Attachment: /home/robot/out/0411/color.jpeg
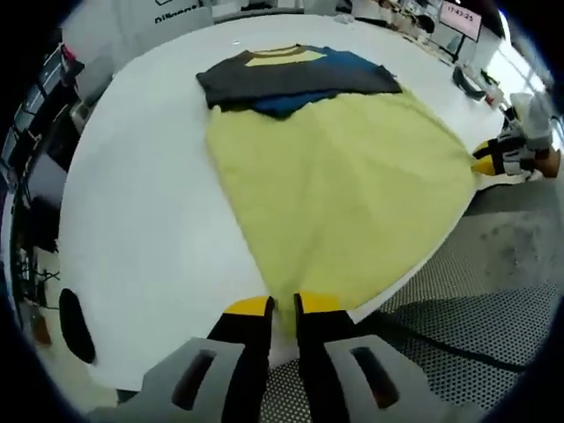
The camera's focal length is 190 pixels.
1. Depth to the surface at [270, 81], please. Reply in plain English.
The surface at [270, 81] has a depth from the camera of 21.1 cm.
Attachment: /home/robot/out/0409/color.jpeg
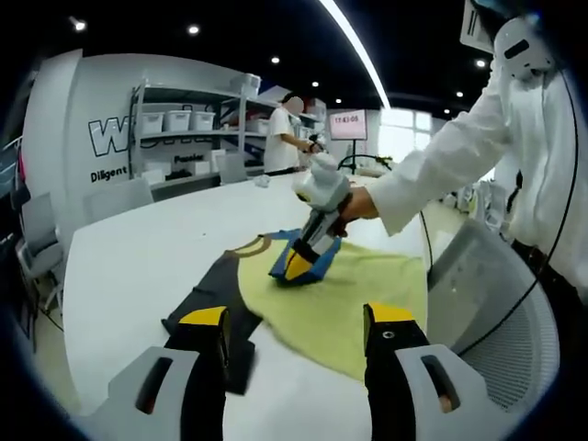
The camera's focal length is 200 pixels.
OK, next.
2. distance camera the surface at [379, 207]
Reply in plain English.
The distance from the camera to the surface at [379, 207] is 29.2 cm.
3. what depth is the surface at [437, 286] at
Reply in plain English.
The surface at [437, 286] has a depth from the camera of 34.2 cm.
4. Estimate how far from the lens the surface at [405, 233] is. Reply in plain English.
The camera sees the surface at [405, 233] at a depth of 58.9 cm.
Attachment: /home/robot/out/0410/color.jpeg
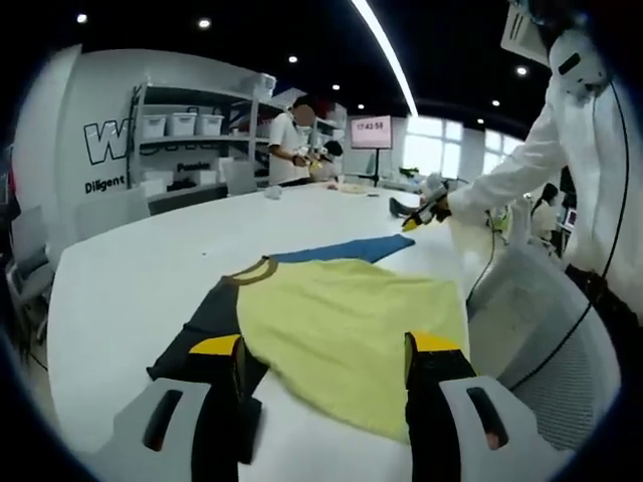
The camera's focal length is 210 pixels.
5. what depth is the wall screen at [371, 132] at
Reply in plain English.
From where the picture was taken, the wall screen at [371, 132] is about 200.6 cm away.
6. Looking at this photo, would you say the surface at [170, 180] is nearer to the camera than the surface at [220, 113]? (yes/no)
Yes
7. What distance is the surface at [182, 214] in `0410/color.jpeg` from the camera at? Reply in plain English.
The surface at [182, 214] in `0410/color.jpeg` is at a depth of 79.0 cm.
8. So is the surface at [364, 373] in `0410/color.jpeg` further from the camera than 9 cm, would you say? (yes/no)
Yes
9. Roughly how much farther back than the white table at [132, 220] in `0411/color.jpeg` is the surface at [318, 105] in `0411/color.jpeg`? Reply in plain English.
Relative to the white table at [132, 220] in `0411/color.jpeg`, the surface at [318, 105] in `0411/color.jpeg` is further back by 5.5 cm.
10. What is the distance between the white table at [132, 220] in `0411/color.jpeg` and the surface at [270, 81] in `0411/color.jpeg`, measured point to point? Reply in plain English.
The distance from the white table at [132, 220] in `0411/color.jpeg` to the surface at [270, 81] in `0411/color.jpeg` is 24.1 cm.
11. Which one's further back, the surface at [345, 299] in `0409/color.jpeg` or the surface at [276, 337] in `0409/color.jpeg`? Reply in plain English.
From the camera's viewpoint, the farther of the surface at [345, 299] in `0409/color.jpeg` and the surface at [276, 337] in `0409/color.jpeg` is the surface at [345, 299] in `0409/color.jpeg`.
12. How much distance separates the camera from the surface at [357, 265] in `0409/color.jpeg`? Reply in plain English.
The camera sees the surface at [357, 265] in `0409/color.jpeg` at a depth of 40.9 cm.
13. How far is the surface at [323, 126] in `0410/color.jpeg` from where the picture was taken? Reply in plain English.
Looking through the camera, the surface at [323, 126] in `0410/color.jpeg` is about 407.9 cm away.
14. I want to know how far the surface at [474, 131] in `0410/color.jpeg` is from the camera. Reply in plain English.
Judging by eye, the surface at [474, 131] in `0410/color.jpeg` is 391.5 cm from the camera.
